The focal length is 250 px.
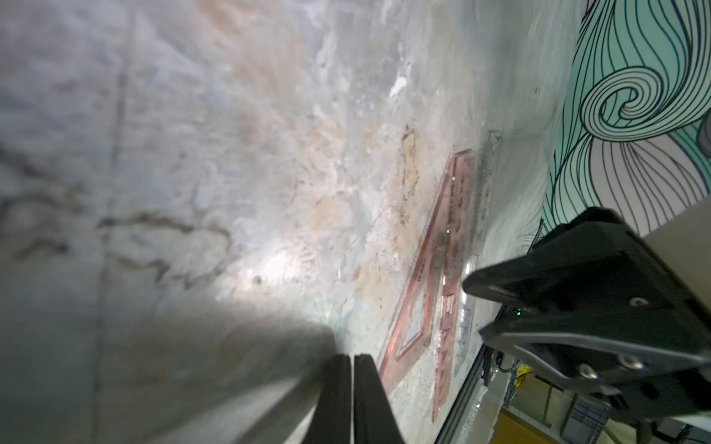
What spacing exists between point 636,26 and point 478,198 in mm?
521

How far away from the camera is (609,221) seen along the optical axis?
163mm

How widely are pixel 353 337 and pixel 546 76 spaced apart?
0.35m

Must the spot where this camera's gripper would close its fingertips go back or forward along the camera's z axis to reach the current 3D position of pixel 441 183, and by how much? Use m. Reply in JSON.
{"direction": "forward", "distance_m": 0.040}

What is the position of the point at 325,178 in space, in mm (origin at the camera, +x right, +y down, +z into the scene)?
(-7, -13, 75)

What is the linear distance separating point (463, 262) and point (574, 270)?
0.06 metres

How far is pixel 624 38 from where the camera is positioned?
421 millimetres

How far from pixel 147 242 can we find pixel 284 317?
40mm

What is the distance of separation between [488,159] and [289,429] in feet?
0.65

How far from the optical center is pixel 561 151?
0.53 metres

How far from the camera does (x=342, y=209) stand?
8.3 centimetres

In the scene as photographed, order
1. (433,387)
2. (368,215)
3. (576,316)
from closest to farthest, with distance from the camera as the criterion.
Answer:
1. (368,215)
2. (576,316)
3. (433,387)

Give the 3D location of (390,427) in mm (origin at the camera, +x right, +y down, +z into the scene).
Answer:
(10, 47, 62)

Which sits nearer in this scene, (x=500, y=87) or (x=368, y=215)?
(x=368, y=215)

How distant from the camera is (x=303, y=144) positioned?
67 mm

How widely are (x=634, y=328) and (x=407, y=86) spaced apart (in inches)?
5.80

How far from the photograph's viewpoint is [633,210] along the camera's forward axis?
1.621 ft

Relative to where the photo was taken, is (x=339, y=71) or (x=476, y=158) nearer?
(x=339, y=71)

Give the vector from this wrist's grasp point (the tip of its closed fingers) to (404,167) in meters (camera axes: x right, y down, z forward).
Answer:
(0.023, -0.074, 0.011)

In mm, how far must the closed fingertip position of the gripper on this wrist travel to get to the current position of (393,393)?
67

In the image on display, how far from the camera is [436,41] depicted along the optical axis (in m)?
0.10

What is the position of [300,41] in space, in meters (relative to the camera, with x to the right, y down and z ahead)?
(-0.012, -0.042, 0.061)

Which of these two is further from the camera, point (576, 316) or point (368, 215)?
point (576, 316)

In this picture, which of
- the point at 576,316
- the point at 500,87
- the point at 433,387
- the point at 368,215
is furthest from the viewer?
the point at 433,387

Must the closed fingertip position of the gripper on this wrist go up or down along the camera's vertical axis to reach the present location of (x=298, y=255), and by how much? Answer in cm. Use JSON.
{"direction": "up", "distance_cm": 4.2}

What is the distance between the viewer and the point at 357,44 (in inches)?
2.90

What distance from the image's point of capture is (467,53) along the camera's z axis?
5.06 inches
